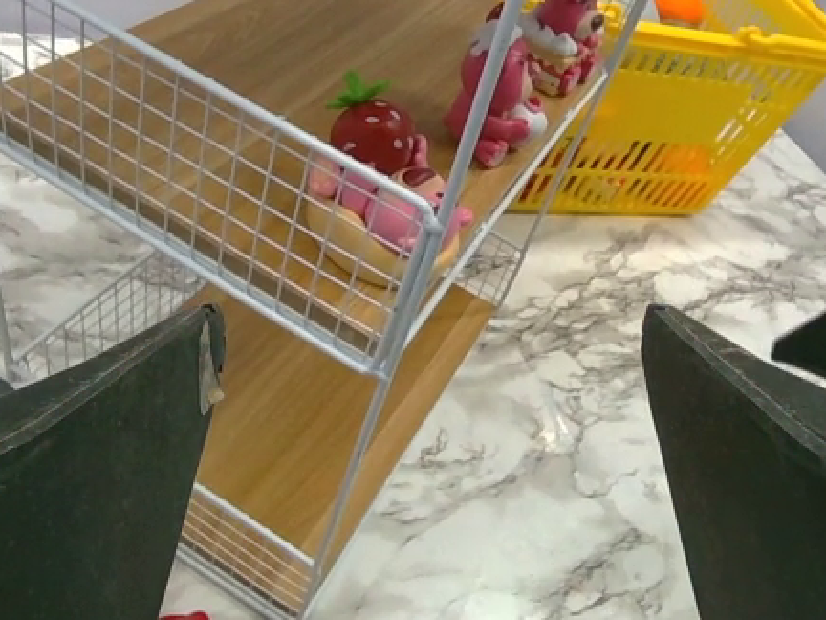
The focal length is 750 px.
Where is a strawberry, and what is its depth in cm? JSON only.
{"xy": [373, 131], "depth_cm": 26.5}
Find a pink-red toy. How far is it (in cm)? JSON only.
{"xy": [565, 29], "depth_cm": 40.0}
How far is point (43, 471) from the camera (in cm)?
8.7
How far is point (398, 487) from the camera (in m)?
0.497
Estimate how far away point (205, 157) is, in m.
0.299
